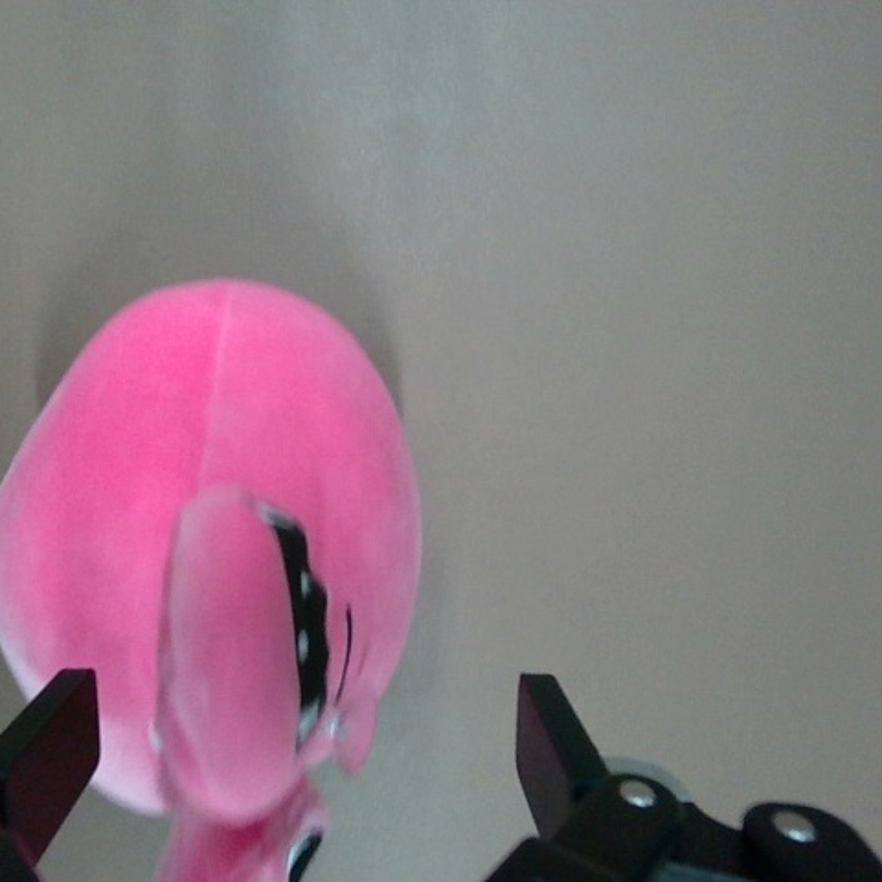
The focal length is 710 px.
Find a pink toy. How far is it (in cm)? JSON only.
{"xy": [204, 537], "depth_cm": 16.5}
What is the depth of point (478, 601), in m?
0.324
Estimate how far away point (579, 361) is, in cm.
29.5
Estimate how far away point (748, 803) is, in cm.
34.6
